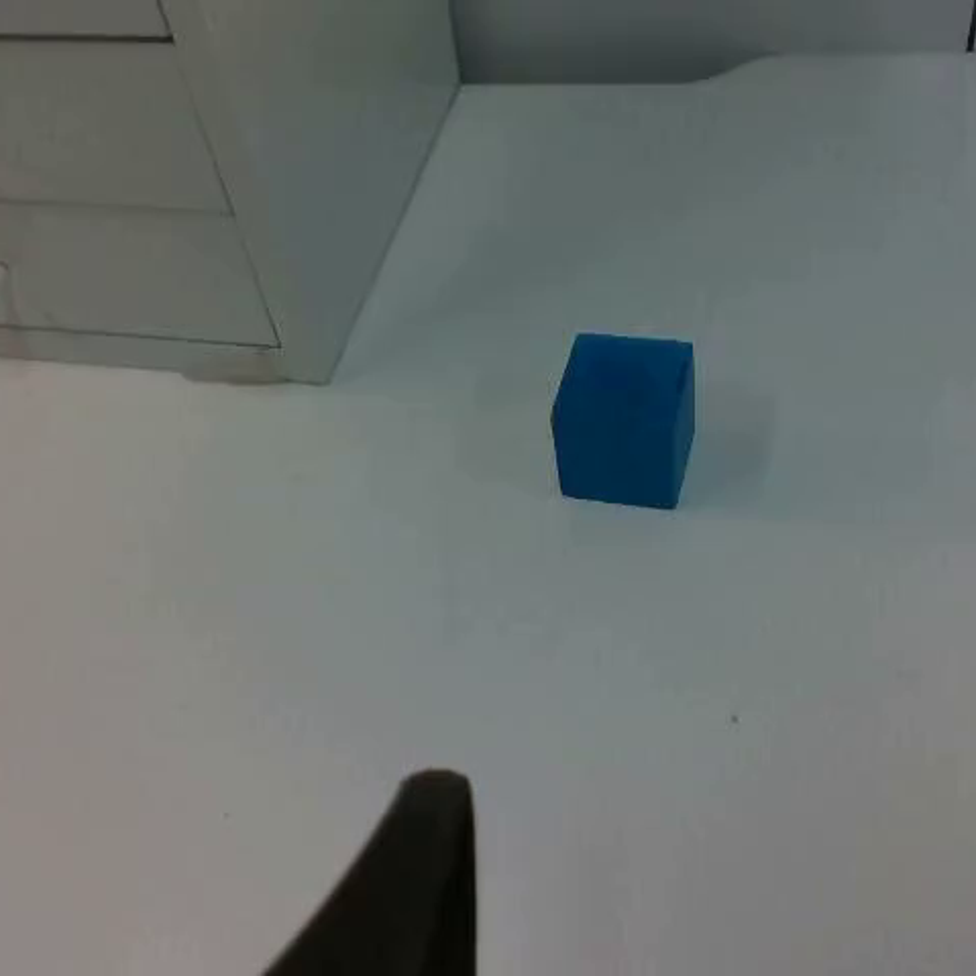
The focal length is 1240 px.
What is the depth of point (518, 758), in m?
0.450
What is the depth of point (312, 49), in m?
0.535
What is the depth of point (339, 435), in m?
0.565
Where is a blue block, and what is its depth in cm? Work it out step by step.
Location: (622, 410)
Opposite edges: (616, 502), (630, 338)
Size in pixels = sqrt((630 - 616)^2 + (502 - 338)^2) = 165 px
Real size: about 6.8 cm
Distance = focal length * real size / size in pixels = 1240 * 6.8 / 165 = 51.1 cm
